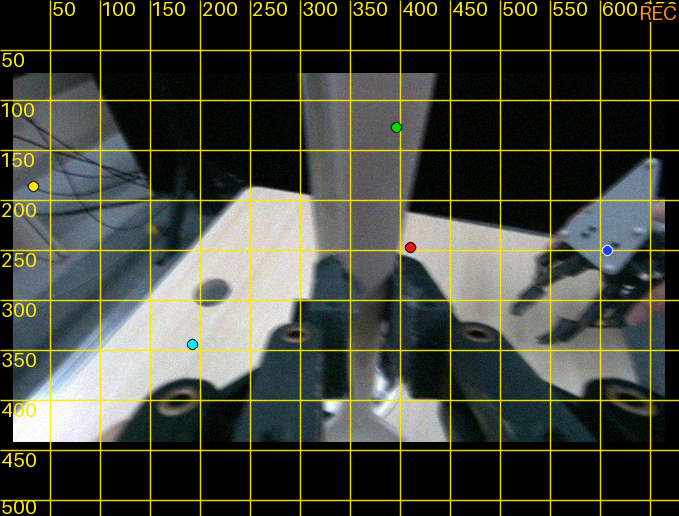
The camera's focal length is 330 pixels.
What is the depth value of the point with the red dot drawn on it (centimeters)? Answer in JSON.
{"result_cm": 50.8}

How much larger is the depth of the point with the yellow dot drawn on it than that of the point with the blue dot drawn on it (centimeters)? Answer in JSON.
{"result_cm": 143.2}

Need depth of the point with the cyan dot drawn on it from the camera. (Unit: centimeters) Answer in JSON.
{"result_cm": 40.7}

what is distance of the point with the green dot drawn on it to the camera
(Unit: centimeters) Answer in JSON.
{"result_cm": 6.1}

